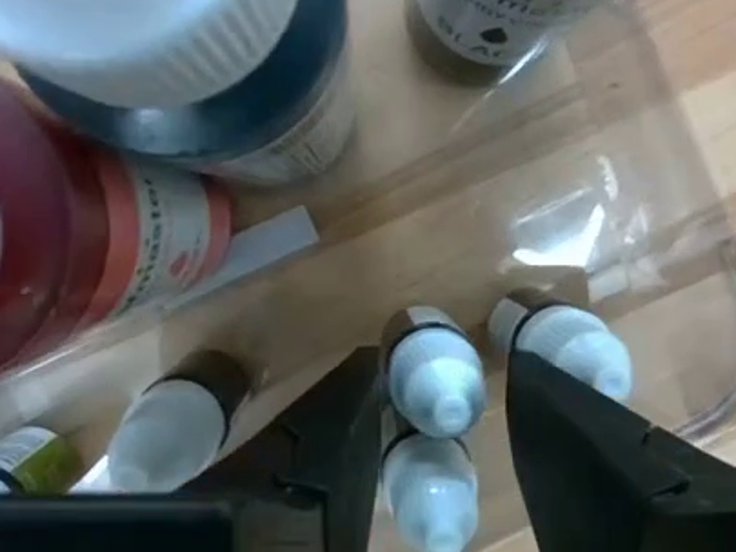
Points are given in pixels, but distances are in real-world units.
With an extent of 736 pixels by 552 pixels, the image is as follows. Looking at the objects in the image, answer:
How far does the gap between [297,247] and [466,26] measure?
2.48 inches

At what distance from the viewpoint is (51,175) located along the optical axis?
63 mm

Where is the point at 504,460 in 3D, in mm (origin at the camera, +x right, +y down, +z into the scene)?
(34, 46, 145)

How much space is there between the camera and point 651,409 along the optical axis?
5.67 inches

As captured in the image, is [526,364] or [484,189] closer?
[526,364]

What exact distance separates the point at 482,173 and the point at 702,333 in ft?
0.225

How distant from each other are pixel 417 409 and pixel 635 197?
80 millimetres

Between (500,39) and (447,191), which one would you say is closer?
(500,39)

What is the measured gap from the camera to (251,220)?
0.139 m

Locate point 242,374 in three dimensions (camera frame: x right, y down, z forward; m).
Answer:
(-0.029, 0.023, 0.139)

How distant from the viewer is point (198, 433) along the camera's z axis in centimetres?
10.5

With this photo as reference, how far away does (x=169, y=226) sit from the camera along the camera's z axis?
0.095 meters

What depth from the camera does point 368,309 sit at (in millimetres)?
141

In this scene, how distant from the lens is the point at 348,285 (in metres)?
0.140

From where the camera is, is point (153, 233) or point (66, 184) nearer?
point (66, 184)

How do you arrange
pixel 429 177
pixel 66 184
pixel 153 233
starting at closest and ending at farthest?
pixel 66 184, pixel 153 233, pixel 429 177

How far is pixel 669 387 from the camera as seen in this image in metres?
0.143

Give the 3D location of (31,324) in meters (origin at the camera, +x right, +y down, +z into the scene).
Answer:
(-0.035, 0.005, 0.063)

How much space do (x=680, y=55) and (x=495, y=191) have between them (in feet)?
0.181

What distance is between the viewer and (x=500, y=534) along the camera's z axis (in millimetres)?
147

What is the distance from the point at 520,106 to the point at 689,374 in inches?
3.12

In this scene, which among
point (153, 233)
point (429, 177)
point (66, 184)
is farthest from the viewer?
point (429, 177)
